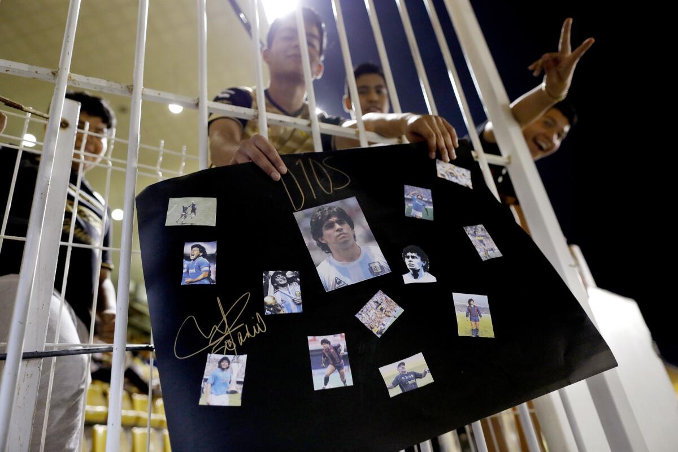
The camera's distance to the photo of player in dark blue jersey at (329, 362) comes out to 29.0 inches.
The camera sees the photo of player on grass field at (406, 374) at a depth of 30.1 inches.
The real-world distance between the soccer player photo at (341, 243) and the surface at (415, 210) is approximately 7.6 inches.
